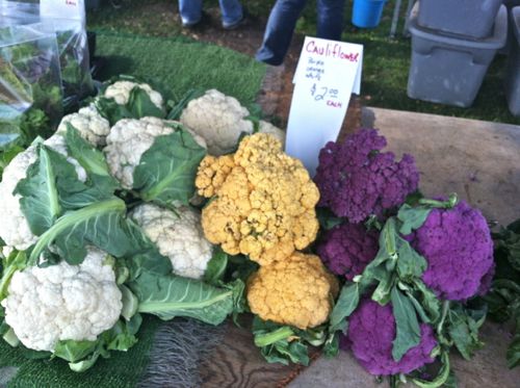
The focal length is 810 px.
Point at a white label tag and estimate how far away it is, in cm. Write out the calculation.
Pixel: (321, 96)
Opposite edges: (302, 160), (338, 42)
Apparent size = √((338 - 302)² + (160 - 42)²) = 123 px
True size ≈ 18.8 cm
Depth = focal length · true size / apparent size = 810 · 18.8 / 123 = 123.8 cm
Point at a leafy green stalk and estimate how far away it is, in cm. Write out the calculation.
Pixel: (184, 298)
Opposite edges: (130, 288), (235, 304)
Apparent size = √((235 - 130)² + (304 - 288)²) = 106 px
True size ≈ 14.4 cm
Depth = focal length · true size / apparent size = 810 · 14.4 / 106 = 110.0 cm
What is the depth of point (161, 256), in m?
1.095
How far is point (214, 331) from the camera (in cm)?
113.2
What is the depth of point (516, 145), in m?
1.508
